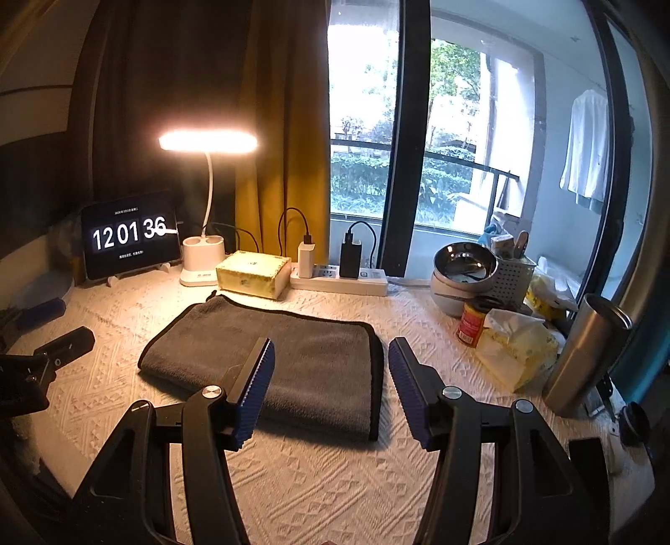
the spot at pixel 272,391 or the spot at pixel 385,493 in front: the spot at pixel 385,493
deeper object, the spot at pixel 255,387 vs the spot at pixel 186,209: the spot at pixel 186,209
the spot at pixel 131,211/the spot at pixel 199,398 closer to camera: the spot at pixel 199,398
the spot at pixel 444,85 depth from viewpoint: 66.4 in
Euclidean distance the spot at pixel 255,387 to the spot at pixel 385,493: 7.4 in
3D dist the spot at pixel 444,85 to the spot at pixel 131,211: 96.7 in
the spot at pixel 272,391 distance from the spot at pixel 199,398: 7.7 in
